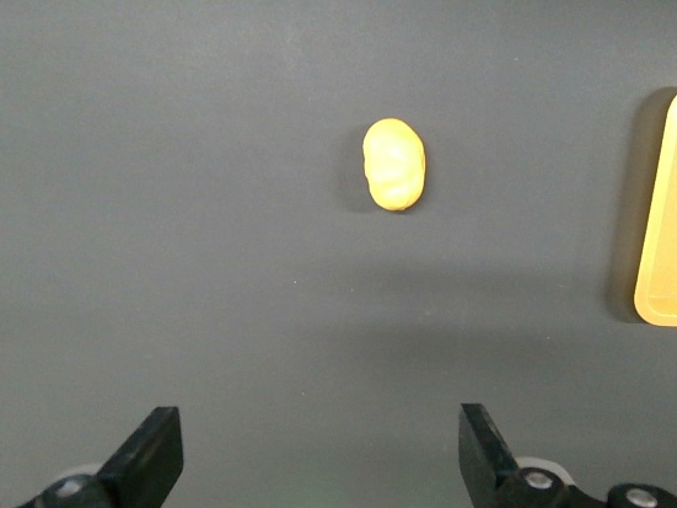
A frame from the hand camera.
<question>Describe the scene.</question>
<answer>A rounded, lumpy yellow object lies on a plain grey surface. Part of a yellow tray or similar item is visible at the right edge. Two black gripper fingers reach in from the bottom of the view.</answer>
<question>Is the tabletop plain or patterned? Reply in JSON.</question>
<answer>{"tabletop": "plain"}</answer>
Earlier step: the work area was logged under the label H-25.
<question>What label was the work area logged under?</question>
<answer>The work area was logged under the label H-25.</answer>
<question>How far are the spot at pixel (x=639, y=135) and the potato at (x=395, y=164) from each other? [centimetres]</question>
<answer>27.3 cm</answer>
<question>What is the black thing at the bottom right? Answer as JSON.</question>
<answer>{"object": "gripper finger"}</answer>
